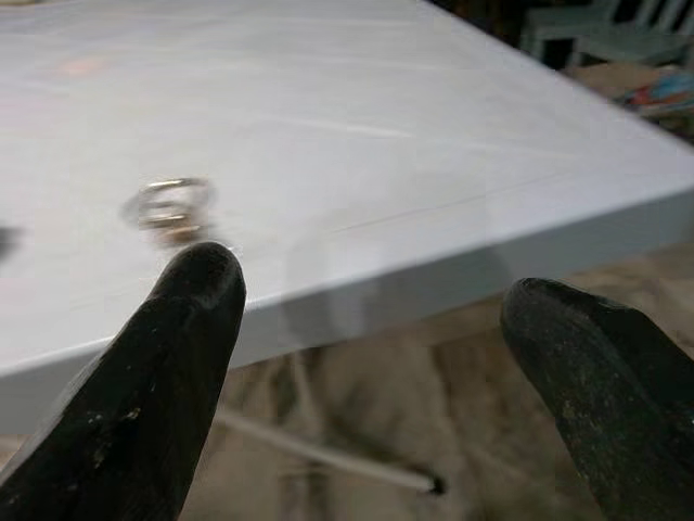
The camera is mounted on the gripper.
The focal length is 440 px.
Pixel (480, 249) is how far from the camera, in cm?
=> Somewhere near 20.4 centimetres.
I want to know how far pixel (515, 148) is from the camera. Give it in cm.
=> I'd estimate 25.9 centimetres.
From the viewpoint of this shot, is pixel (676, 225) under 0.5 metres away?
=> Yep
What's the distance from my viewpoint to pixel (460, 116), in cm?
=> Maybe 29.6 centimetres.
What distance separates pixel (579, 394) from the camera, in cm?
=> 7.6 centimetres from the camera.
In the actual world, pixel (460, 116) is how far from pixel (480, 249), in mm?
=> The distance is about 132 millimetres.
